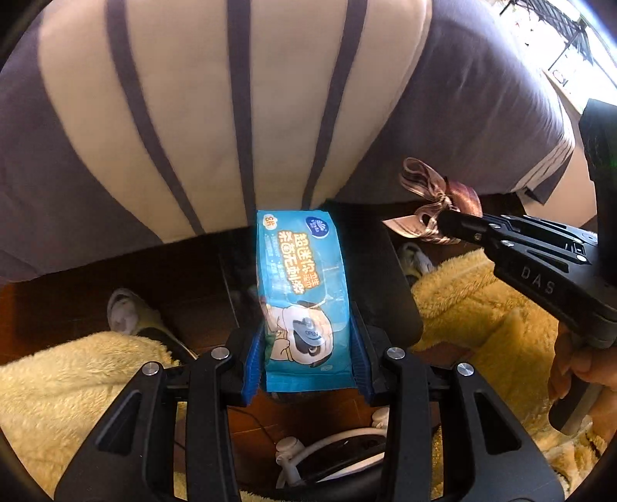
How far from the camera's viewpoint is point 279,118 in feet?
0.39

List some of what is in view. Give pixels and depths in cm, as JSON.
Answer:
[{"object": "grey slipper", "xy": [123, 313], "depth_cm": 28.7}]

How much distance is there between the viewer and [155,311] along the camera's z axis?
1.123 feet

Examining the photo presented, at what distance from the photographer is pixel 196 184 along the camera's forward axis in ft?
0.49

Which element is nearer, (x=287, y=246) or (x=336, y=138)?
(x=287, y=246)

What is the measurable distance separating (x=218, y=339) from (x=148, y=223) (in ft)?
0.94

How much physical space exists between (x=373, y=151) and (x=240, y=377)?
175 mm

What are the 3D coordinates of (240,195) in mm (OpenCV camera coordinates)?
(-54, -42, 177)

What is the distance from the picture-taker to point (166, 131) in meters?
0.10

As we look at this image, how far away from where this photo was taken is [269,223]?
0.380 feet

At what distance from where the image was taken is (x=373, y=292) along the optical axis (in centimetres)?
25.3

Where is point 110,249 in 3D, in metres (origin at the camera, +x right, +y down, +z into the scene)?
(-0.206, 0.001, 0.182)

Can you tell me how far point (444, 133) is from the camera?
0.16 m

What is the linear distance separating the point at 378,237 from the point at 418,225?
11.3cm

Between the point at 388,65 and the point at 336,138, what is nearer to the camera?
the point at 388,65

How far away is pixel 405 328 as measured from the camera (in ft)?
0.80

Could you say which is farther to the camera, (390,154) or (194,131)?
(390,154)

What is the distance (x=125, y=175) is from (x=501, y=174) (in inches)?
17.63
